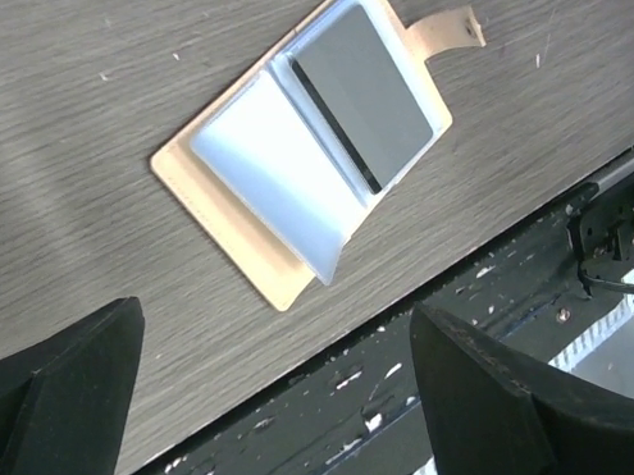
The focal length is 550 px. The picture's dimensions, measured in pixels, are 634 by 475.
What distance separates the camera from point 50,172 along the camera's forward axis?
226mm

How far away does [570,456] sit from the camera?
0.069 m

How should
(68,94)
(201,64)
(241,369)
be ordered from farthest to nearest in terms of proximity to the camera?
1. (241,369)
2. (201,64)
3. (68,94)

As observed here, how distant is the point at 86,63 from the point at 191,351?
0.463 feet

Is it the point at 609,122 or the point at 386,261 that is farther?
the point at 609,122

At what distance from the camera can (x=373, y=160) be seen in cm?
30.3

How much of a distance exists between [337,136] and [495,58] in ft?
0.449

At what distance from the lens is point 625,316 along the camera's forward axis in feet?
1.553

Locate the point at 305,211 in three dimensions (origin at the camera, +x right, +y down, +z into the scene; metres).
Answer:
(-0.006, -0.013, 0.280)

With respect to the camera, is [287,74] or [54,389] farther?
[287,74]

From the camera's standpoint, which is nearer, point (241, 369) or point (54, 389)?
point (54, 389)

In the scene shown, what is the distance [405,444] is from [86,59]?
0.937 feet

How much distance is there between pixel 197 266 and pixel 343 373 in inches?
4.45

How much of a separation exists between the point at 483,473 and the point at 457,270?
0.279 meters

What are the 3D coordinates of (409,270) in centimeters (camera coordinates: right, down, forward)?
(5.5, 2.0, 34.1)

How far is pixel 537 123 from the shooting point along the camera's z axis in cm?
38.7

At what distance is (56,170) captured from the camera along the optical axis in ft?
0.745

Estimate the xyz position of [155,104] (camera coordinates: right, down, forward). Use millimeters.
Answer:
(-73, -60, 246)

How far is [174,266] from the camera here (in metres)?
0.260

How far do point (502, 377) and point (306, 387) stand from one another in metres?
0.228

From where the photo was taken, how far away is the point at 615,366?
47.4 cm

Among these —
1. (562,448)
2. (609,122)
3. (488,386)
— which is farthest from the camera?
(609,122)

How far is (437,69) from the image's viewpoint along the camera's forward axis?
13.13 inches
